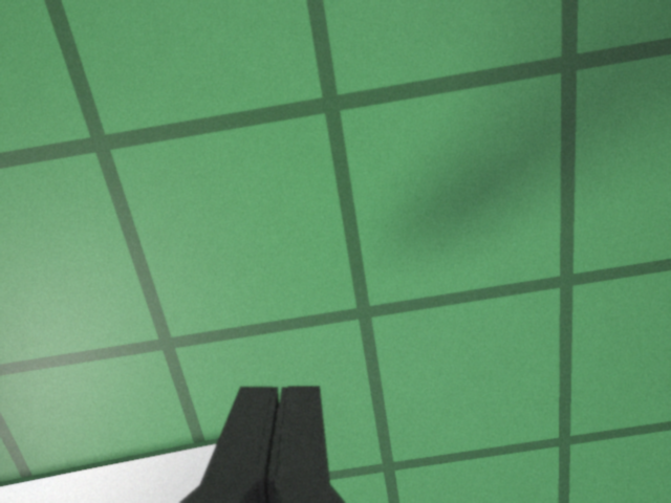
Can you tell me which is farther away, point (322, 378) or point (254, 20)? point (322, 378)
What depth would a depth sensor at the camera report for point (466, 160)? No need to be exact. about 11 centimeters
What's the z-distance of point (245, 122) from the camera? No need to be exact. about 11 centimeters
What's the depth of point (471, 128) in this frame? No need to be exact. about 11 centimeters
